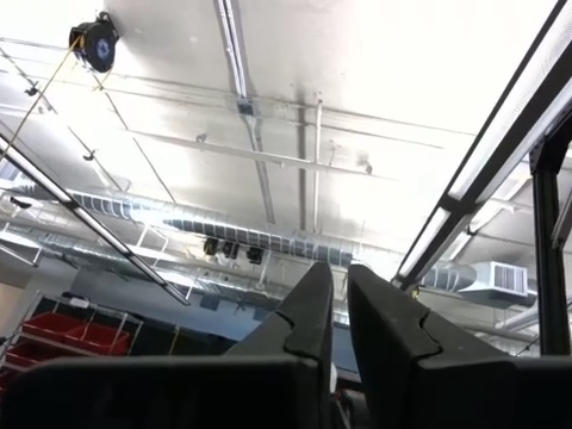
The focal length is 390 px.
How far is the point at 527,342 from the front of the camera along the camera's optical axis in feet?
14.44

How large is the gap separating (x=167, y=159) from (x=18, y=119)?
1508 mm

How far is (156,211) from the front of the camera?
13.461 ft

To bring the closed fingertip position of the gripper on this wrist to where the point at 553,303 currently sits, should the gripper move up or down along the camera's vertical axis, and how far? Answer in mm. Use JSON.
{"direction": "down", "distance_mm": 134}

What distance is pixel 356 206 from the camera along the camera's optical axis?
11.693 feet

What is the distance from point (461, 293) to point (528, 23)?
8.460 feet

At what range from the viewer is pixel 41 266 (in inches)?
233.03

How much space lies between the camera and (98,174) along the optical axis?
4462 mm

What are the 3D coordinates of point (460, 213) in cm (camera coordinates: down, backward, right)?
(-0.3, -196.1, 91.0)

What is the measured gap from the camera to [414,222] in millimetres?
3504

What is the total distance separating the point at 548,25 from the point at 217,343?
533.0 cm

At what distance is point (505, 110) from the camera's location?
1371 millimetres

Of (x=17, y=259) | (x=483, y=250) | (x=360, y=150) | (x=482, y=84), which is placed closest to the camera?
(x=482, y=84)

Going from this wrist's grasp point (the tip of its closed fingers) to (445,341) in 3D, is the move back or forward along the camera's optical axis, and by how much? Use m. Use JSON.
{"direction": "back", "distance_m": 0.046}

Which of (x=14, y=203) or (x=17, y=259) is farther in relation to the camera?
(x=17, y=259)

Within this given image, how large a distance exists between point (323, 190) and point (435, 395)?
3470mm

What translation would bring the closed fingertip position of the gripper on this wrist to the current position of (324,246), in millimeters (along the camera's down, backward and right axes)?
(290, -3664, 368)

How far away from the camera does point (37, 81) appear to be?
332.1 centimetres

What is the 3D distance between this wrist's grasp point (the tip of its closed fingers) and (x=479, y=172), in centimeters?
175.6

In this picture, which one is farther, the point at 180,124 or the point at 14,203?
the point at 14,203

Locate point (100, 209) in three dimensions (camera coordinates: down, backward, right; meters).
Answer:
(-0.057, -4.240, -1.989)

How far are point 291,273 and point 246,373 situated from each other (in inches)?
194.73

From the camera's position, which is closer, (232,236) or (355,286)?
(355,286)

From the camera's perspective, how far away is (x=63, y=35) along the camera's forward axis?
277.2 centimetres

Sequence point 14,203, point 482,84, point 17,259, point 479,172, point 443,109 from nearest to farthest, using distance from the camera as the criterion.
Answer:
point 479,172 → point 482,84 → point 443,109 → point 14,203 → point 17,259

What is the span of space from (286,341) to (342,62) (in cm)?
242.9

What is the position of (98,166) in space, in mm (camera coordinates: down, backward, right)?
(-522, -4266, -2025)
